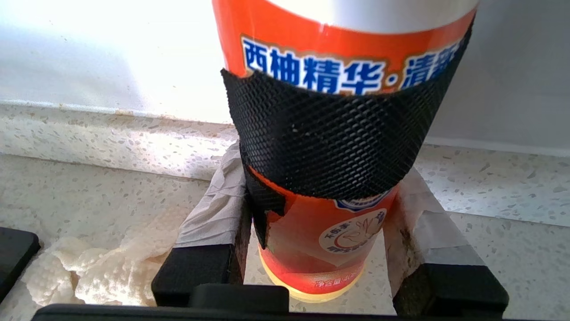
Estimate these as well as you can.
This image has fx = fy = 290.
From this vantage point, how far off is point [345, 238]?
[A] 3.8 inches [B] 18.7 inches [C] 11.0 inches [D] 6.5 inches
[A] 3.8 inches
Tell me how far it is between point [513, 198] and point [175, 282].
[A] 2.9 inches [B] 6.3 inches
[B] 6.3 inches
Depth-wise, point [553, 166] or point [336, 244]: which comes first?
[A] point [336, 244] [B] point [553, 166]
[A] point [336, 244]
What's the distance from my viewpoint to point [413, 209]?
[A] 0.7 inches [B] 2.2 inches [C] 3.8 inches [D] 1.2 inches
[C] 3.8 inches
Report the depth value at point [513, 198].
[A] 5.7 inches [B] 10.5 inches
[A] 5.7 inches
Compute the depth of point [175, 282] in camera coordinates.
[A] 4.4 inches [B] 2.9 inches
[B] 2.9 inches
Point [491, 98] — depth?
[A] 14.9 inches [B] 10.0 inches [C] 4.6 inches [D] 6.8 inches
[C] 4.6 inches
